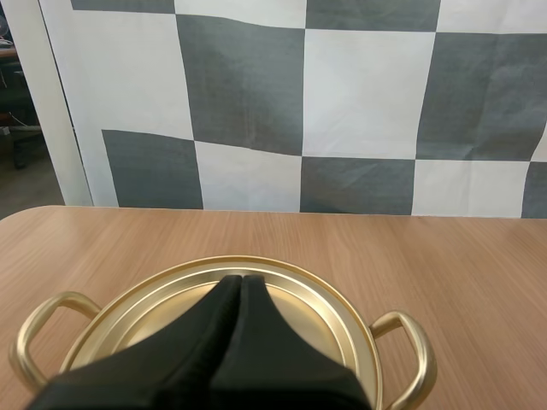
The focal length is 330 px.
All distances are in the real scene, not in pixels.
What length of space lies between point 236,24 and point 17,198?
2.215m

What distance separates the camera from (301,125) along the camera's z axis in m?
0.435

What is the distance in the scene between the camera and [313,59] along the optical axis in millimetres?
411

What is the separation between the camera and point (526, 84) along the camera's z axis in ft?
1.347

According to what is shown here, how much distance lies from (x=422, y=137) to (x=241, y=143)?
24.3 centimetres

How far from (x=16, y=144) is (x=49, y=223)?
2.774 m

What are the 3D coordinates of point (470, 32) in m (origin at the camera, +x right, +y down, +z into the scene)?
(0.229, -0.207, 0.394)

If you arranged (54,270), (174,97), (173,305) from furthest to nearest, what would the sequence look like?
(174,97)
(54,270)
(173,305)

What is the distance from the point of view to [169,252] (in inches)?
15.12

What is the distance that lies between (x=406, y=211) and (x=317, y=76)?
8.68 inches

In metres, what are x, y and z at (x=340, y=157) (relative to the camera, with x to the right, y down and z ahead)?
(0.082, -0.063, 0.447)

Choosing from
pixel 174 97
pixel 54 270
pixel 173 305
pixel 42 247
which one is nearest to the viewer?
pixel 173 305

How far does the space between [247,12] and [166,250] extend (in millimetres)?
297

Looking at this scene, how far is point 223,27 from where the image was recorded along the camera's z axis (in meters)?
0.398

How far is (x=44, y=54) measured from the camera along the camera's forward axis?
1.459 feet

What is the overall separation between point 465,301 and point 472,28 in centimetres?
31.7

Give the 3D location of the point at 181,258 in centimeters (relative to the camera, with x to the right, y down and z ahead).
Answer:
(-11.0, 6.1, 37.5)

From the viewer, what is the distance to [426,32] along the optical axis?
39.6cm

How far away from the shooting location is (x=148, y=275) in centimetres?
34.9

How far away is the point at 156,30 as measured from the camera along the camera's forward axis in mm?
406

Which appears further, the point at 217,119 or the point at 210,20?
the point at 217,119

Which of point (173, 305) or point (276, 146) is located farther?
point (276, 146)

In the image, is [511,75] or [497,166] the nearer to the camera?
[511,75]
